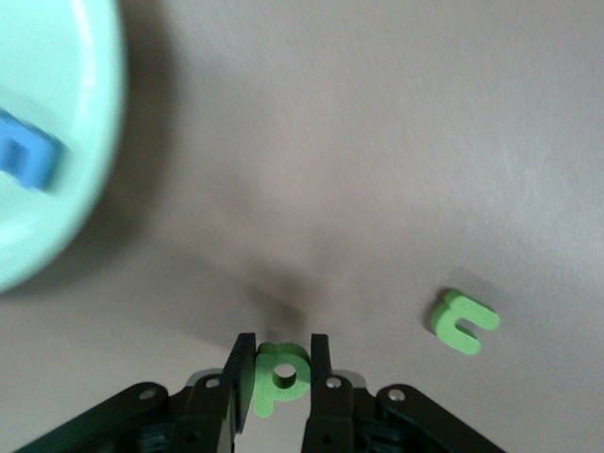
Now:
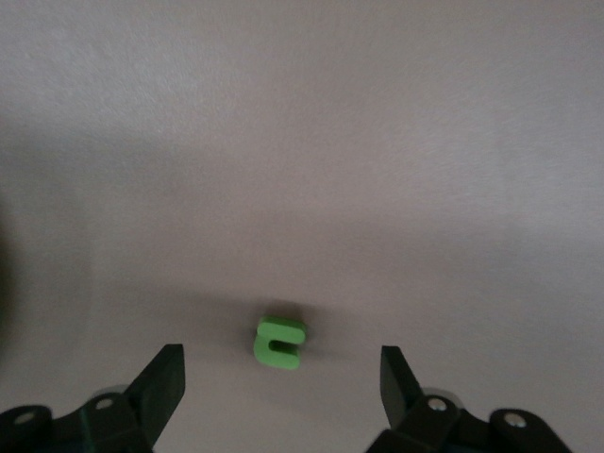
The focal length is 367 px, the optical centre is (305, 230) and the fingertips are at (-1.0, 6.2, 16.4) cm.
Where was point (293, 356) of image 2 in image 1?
[475, 339]
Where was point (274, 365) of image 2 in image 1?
[451, 347]
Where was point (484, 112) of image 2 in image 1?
out of view
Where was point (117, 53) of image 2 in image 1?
out of view
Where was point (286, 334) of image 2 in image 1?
[480, 315]
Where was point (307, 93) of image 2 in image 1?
out of view
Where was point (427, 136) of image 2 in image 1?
out of view
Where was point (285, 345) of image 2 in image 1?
[470, 327]
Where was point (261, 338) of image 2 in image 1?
[452, 314]
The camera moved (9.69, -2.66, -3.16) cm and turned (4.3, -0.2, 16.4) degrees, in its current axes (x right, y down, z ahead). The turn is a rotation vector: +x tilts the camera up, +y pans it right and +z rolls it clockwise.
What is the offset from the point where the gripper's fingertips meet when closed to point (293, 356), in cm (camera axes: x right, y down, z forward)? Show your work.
In image 1: (475, 339)
Lens distortion: small
Corrected for the turn = (475, 339) rotated by (-4.3, 0.2, -16.4) degrees = (508, 315)
Parallax in x = 508 - 293 = 215 px
Pixels from centre = 508 - 305 = 203 px
Depth = (focal length * move right - pixels from centre * move ahead) / parallax = (367 * 9.69 - 203 * (-3.16)) / 215 = (3556.23 - (-641.48)) / 215 = 4197.71 / 215 = 19.5 cm
Right of the camera = (x - centre x) * depth / focal length = (293 - 305) * 19.5 / 367 = -0.6 cm
Down from the camera = (y - centre y) * depth / focal length = (356 - 230) * 19.5 / 367 = 6.7 cm
Offset = (right, down, depth) - fingertips = (-0.6, 6.7, 19.5) - (-1.0, 6.2, 16.4) = (0.4, 0.5, 3.1) cm
Between the fingers? no
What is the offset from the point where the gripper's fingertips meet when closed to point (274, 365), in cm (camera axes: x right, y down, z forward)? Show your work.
In image 1: (451, 347)
Lens distortion: small
Corrected for the turn = (451, 347) rotated by (-4.3, 0.2, -16.4) degrees = (488, 330)
Parallax in x = 488 - 274 = 214 px
Pixels from centre = 488 - 305 = 183 px
Depth = (focal length * move right - pixels from centre * move ahead) / parallax = (367 * 9.69 - 183 * (-3.16)) / 214 = (3556.23 - (-578.28)) / 214 = 4134.51 / 214 = 19.3 cm
Right of the camera = (x - centre x) * depth / focal length = (274 - 305) * 19.3 / 367 = -1.6 cm
Down from the camera = (y - centre y) * depth / focal length = (365 - 230) * 19.3 / 367 = 7.1 cm
Offset = (right, down, depth) - fingertips = (-1.6, 7.1, 19.3) - (-1.0, 6.2, 16.4) = (-0.6, 0.9, 2.9) cm
Between the fingers? no
